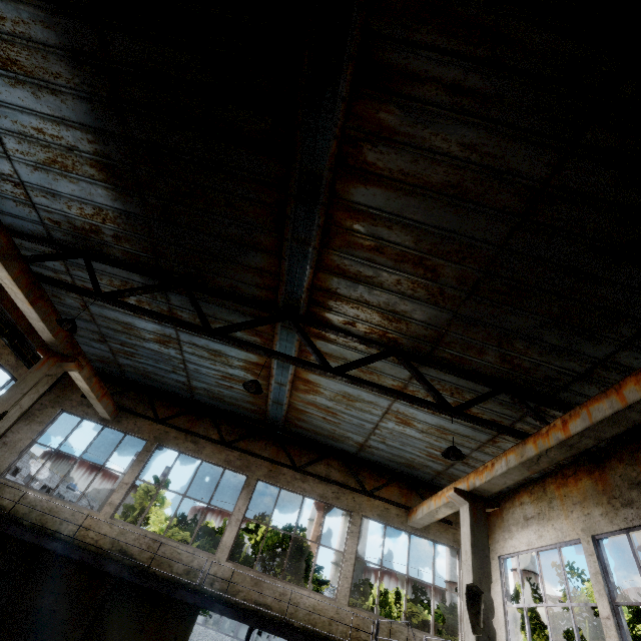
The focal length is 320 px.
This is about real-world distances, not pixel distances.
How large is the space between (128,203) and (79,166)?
111cm

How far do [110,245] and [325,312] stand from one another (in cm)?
578

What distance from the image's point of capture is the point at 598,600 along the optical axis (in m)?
7.45

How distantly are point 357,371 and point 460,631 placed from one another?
911 cm

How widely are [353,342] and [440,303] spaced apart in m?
2.53

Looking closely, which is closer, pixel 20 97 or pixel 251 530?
pixel 20 97

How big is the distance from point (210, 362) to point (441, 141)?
9.39 meters

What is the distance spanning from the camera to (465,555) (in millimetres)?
7887

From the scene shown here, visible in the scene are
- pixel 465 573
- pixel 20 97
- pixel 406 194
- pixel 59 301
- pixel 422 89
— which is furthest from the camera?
pixel 59 301

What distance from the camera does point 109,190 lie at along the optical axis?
704cm

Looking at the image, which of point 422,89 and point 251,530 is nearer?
point 422,89

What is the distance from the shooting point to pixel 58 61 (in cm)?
541

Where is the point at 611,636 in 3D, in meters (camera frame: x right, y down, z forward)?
(6.32, 6.86, 6.96)

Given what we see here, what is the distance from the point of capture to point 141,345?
11.4 m

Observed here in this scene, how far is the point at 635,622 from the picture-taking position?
1288 cm

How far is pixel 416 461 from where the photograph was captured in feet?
39.7

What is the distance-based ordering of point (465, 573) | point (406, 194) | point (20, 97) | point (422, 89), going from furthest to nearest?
point (465, 573), point (20, 97), point (406, 194), point (422, 89)

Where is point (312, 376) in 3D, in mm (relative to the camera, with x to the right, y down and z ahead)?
(-237, 1757, 10133)

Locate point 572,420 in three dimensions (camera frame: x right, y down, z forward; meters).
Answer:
(4.70, 1.86, 5.98)

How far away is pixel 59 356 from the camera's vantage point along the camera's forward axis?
30.3 ft

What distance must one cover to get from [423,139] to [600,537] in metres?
10.2

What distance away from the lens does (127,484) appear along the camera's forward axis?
444 inches

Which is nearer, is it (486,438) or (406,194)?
(406,194)
